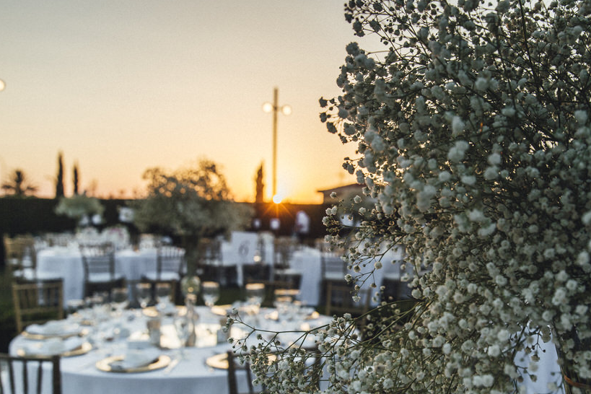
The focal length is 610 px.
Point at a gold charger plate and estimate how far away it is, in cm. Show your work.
Pixel: (149, 367)
Endpoints: (96, 366), (169, 362)
Apparent size = sqrt((169 - 96)^2 + (366 - 362)^2) = 73 px
Real size ≈ 32.0 cm
Depth = focal length * real size / apparent size = 610 * 32.0 / 73 = 267.4 cm
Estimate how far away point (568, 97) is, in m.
1.07
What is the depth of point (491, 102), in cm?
103.7
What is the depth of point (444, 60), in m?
0.99
